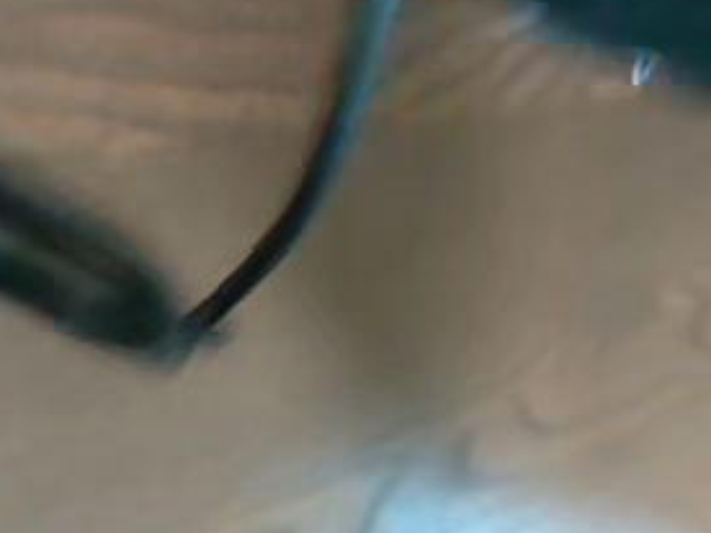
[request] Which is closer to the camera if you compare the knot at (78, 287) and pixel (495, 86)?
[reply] the knot at (78, 287)
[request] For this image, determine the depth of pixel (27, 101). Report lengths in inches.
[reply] 11.1 in
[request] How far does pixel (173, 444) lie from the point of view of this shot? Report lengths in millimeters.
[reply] 331 mm
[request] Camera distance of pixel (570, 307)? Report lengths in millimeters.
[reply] 610 mm
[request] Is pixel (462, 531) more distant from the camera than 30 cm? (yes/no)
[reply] yes
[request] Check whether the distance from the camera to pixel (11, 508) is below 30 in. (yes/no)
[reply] yes
